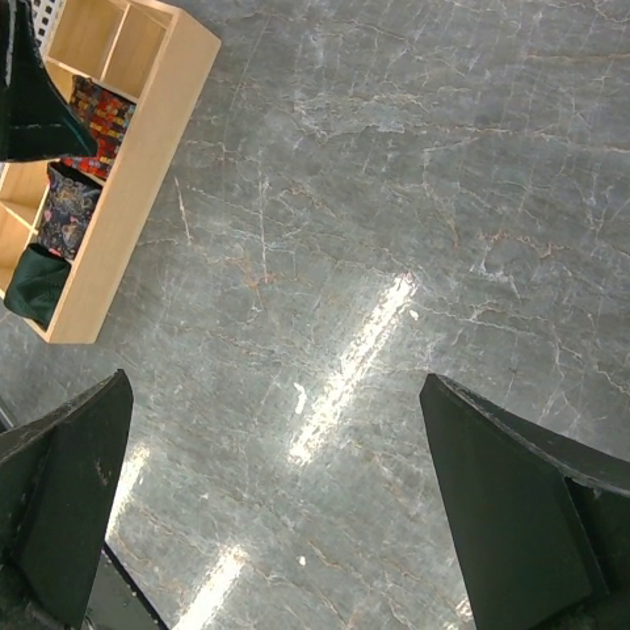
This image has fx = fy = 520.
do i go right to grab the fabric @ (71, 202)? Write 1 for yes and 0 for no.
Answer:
0
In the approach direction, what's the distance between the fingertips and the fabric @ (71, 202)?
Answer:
282 millimetres
